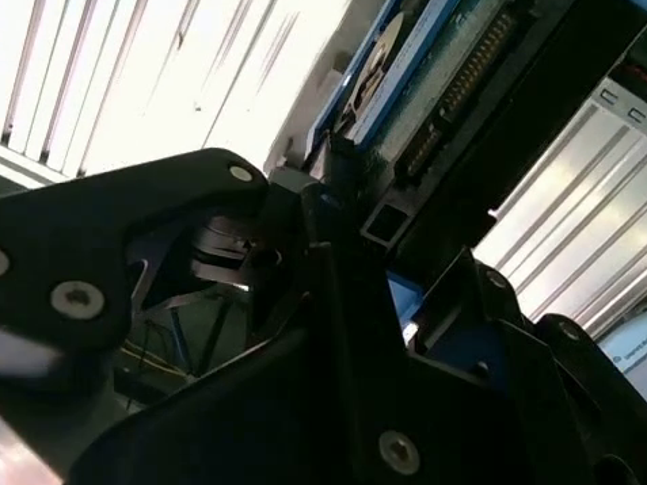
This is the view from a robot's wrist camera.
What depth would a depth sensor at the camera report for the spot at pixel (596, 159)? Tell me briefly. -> The range from the camera to the spot at pixel (596, 159) is 50.7 cm.
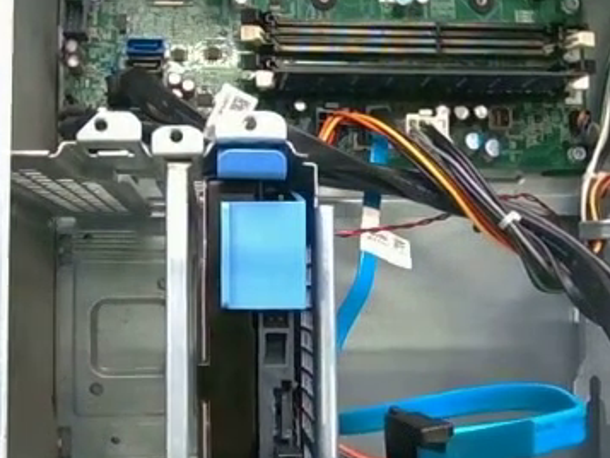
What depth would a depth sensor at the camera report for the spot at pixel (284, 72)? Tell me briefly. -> The range from the camera to the spot at pixel (284, 72) is 29.0 cm.
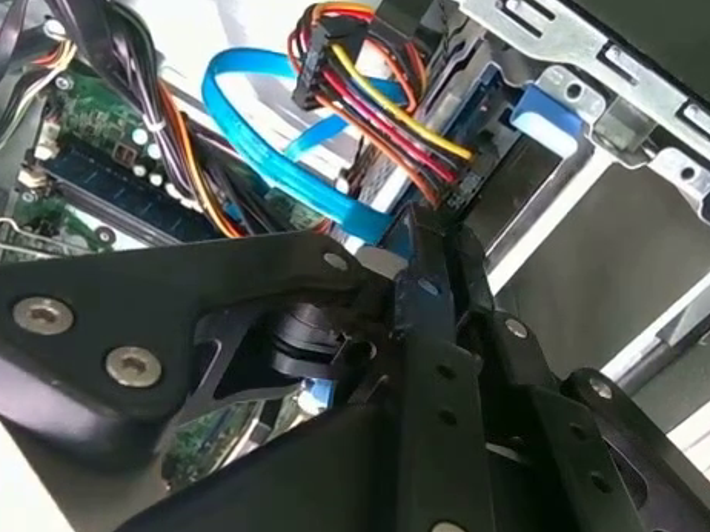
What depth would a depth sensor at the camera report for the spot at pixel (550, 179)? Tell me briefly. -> The range from the camera to the spot at pixel (550, 179) is 15.6 cm.
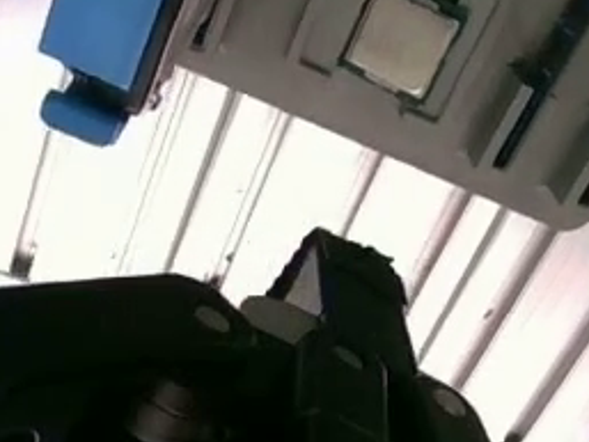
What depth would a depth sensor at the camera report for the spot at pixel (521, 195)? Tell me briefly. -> The range from the camera to the spot at pixel (521, 195) is 36.6 cm.
